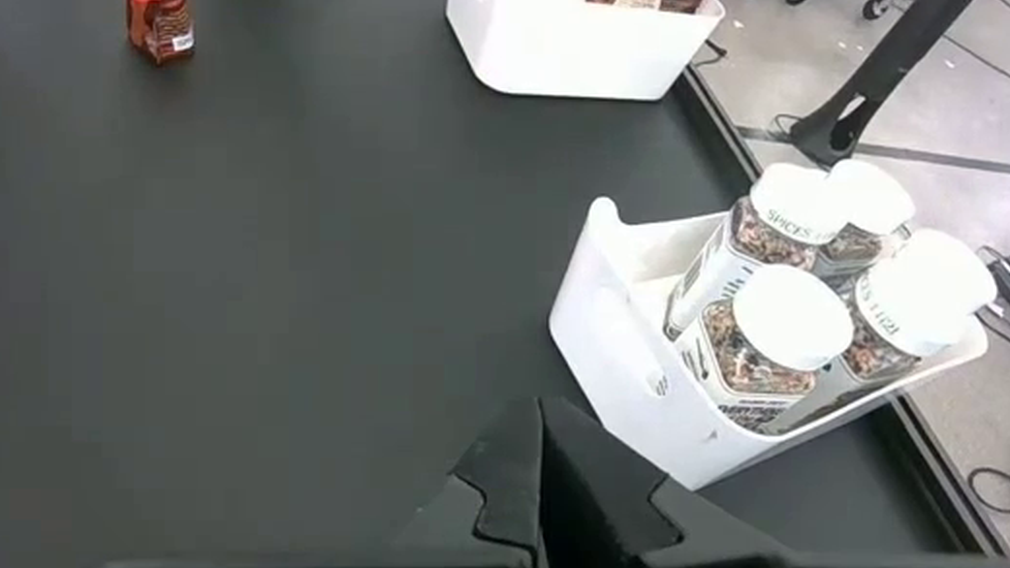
The jar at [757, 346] is where the white bin at [555, 45] has to end up. Which way does it move, left or right?
right
In the photo, is the white bin at [555, 45] right or left of the white lid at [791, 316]?
left
Would a finger opening of 10 cm be too small for the jar? Write 1 for yes and 0 for no.
0
Assuming the jar stays put, should the white bin at [555, 45] be carried down or up in the picture to reach it?
down
in the picture, is the white lid down or up relative to the white bin at [555, 45]?
down
Using the jar as the baseline, is the white bin at [555, 45] farther from the camera or closer to it?
farther
